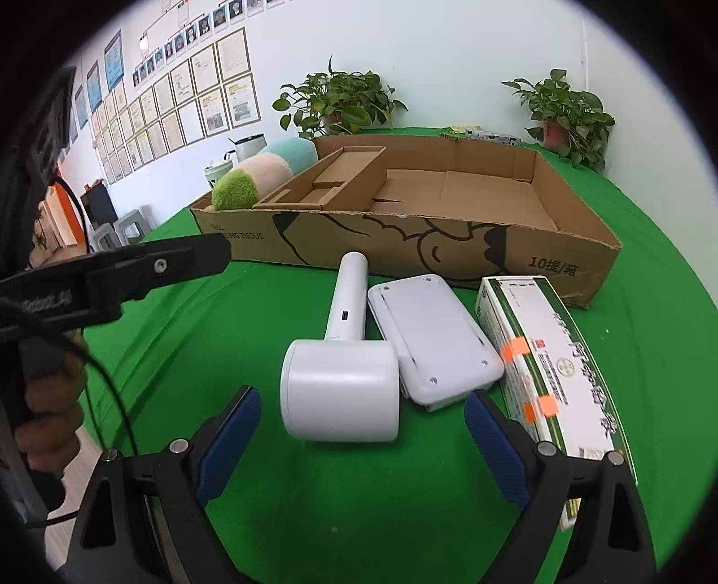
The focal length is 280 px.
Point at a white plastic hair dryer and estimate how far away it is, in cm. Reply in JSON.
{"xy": [340, 382], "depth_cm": 12.1}
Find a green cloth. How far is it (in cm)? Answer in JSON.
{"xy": [415, 510], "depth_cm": 11.0}
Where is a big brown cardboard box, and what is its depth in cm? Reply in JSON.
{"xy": [465, 211], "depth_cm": 31.3}
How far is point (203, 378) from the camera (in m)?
0.180
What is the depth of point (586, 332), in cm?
17.1
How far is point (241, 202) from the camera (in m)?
0.251
